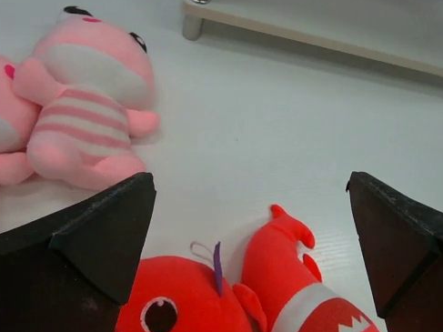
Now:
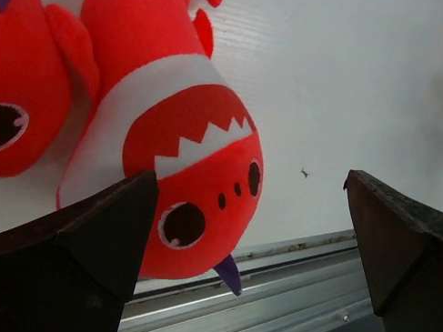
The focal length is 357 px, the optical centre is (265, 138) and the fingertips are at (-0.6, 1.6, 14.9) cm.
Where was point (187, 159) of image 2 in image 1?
out of view
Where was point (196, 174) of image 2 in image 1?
out of view
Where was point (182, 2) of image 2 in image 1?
[294, 254]
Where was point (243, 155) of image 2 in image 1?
out of view
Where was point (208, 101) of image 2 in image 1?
[332, 310]
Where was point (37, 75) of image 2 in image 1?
[239, 326]
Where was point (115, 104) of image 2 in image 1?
out of view
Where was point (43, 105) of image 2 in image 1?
out of view
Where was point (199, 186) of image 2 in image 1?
out of view
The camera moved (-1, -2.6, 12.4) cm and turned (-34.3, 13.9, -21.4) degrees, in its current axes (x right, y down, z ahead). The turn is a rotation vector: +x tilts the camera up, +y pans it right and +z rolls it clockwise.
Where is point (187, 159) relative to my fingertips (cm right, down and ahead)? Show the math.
Same point in image 1: out of view, so can't triangulate
Depth by eye: about 16.3 cm
Right of the camera = (x - centre x) * depth / focal length = (187 - 265) * 16.3 / 357 = -3.6 cm
Down from the camera = (y - centre y) * depth / focal length = (159 - 138) * 16.3 / 357 = 1.0 cm
Offset = (right, down, depth) - fingertips = (-3.6, 1.0, 16.3) - (-0.6, 1.6, 14.9) = (-3.0, -0.6, 1.4) cm
Would closing now pinch that exact spot? maybe
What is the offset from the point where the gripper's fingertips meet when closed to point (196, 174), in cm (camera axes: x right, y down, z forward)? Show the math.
Same point in image 1: out of view, so can't triangulate
Depth by eye: about 16.5 cm
Right of the camera = (x - centre x) * depth / focal length = (196 - 265) * 16.5 / 357 = -3.2 cm
Down from the camera = (y - centre y) * depth / focal length = (174 - 138) * 16.5 / 357 = 1.7 cm
Offset = (right, down, depth) - fingertips = (-3.2, 1.7, 16.5) - (-0.6, 1.6, 14.9) = (-2.6, 0.1, 1.6) cm
Would closing now pinch that exact spot? maybe
